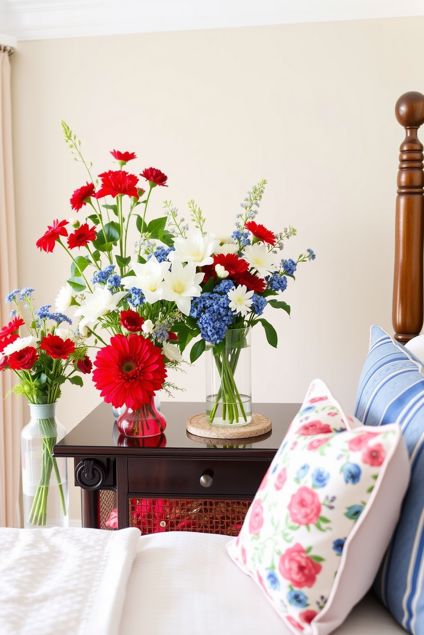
I'm wondering whether the clear glass vase at (43, 470) is less wide than 0.2 m.
Answer:
Yes.
How long is the round woven coaster in reality (m)?
Answer:
0.19 m.
